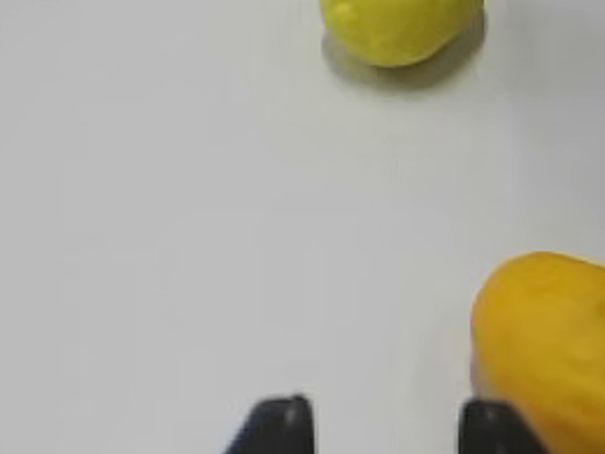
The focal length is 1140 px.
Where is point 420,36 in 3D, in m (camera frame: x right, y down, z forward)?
(0.044, -0.071, 0.423)

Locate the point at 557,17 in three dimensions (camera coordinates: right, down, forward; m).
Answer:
(0.106, -0.087, 0.470)

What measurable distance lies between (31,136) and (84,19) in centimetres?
6.5

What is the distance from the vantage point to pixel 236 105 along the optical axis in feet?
1.441

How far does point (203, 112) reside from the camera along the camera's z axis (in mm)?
438

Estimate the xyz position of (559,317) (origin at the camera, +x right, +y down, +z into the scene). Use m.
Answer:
(0.073, 0.026, 0.321)

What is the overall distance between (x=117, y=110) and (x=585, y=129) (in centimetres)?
17.8

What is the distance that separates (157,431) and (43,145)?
12.8cm

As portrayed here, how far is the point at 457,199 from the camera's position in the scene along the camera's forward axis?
16.16 inches

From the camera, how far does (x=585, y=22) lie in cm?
46.9

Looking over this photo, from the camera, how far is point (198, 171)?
0.419m

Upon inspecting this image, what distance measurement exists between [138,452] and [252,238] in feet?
0.282

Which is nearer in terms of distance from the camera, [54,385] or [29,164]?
[54,385]

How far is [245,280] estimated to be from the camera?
390mm

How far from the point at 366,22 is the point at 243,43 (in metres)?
0.063

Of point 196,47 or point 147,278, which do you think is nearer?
point 147,278

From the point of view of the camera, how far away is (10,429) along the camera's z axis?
1.178 feet

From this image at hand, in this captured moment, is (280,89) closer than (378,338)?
No

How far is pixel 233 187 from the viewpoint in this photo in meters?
0.415

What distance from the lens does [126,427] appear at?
1.174 ft

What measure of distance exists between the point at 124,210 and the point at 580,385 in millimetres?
176
